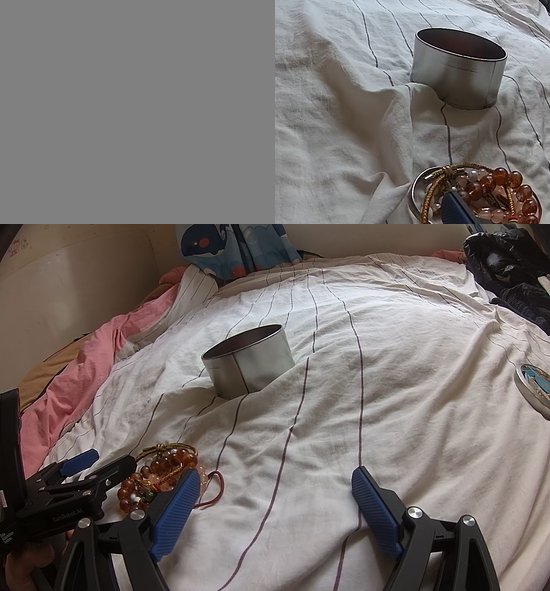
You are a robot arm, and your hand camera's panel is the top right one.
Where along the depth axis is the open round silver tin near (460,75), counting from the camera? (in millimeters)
208
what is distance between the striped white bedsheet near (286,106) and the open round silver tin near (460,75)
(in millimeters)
144
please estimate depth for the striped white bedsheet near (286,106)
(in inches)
6.0
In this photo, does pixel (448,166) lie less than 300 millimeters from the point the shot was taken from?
Yes.
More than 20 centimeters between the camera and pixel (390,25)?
Yes.
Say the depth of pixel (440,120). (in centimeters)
19.4
